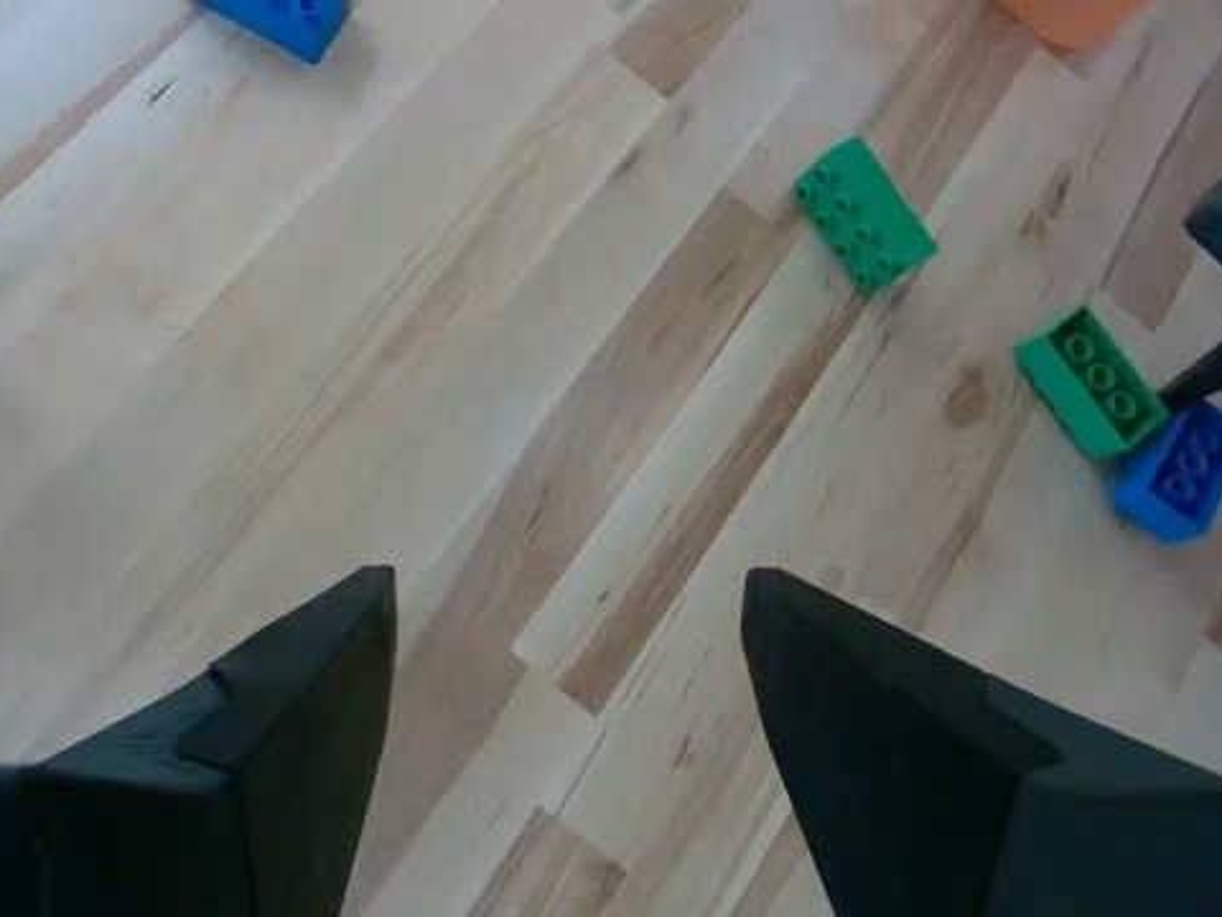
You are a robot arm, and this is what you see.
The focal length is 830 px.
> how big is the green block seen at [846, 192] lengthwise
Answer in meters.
0.062
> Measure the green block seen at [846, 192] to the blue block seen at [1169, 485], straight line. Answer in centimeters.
19.7
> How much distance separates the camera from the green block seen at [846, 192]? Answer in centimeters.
36.3
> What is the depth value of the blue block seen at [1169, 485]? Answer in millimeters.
367
